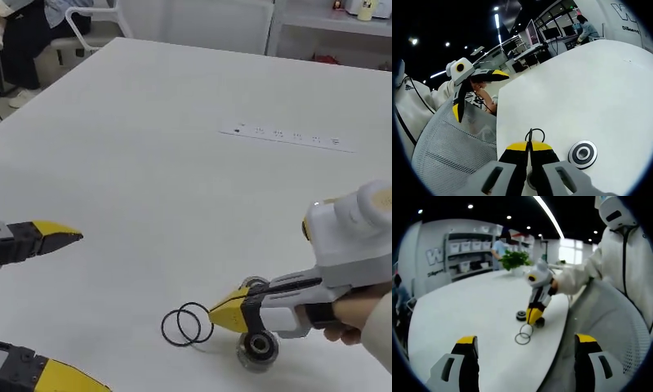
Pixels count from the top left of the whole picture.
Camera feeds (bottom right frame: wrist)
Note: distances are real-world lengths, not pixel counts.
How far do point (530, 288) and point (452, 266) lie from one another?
255.5cm

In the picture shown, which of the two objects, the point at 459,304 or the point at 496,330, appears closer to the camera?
the point at 496,330

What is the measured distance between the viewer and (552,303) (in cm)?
42.2

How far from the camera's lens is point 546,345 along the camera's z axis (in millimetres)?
206

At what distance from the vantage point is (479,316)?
31.0 cm

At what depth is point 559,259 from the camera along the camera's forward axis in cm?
436.0

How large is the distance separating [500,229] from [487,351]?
322.8cm

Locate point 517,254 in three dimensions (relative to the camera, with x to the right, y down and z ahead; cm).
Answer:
(-7.8, -44.8, 85.6)

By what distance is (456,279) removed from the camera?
194.0cm

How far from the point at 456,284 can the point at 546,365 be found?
1.035 meters

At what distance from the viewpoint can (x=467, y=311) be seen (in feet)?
1.078

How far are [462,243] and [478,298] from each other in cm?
201.5

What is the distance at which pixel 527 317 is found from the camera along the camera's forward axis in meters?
0.246

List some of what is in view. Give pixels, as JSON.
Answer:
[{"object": "rings", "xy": [523, 334]}]

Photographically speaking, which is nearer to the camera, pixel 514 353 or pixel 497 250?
pixel 514 353

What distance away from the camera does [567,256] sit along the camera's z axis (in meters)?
4.073

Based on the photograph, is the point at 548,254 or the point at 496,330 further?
the point at 548,254

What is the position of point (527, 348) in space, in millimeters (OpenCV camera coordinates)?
(9, 137, 200)
